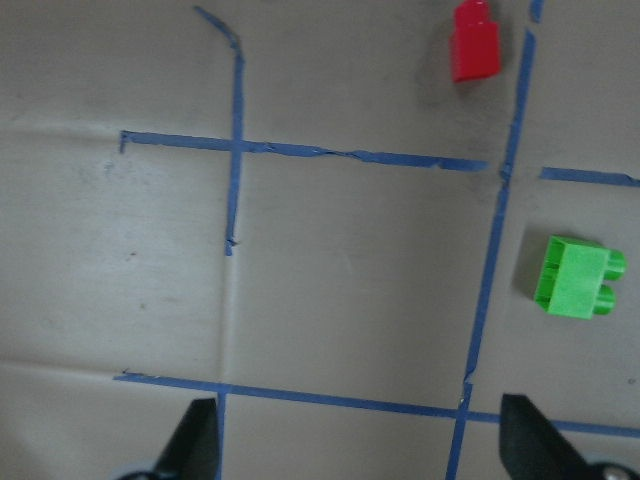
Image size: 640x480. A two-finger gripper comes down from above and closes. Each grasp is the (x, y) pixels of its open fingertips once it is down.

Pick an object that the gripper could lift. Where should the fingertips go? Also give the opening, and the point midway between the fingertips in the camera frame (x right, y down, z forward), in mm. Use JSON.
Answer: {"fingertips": [[540, 318], [604, 237]], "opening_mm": 90, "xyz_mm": [222, 34, 414]}

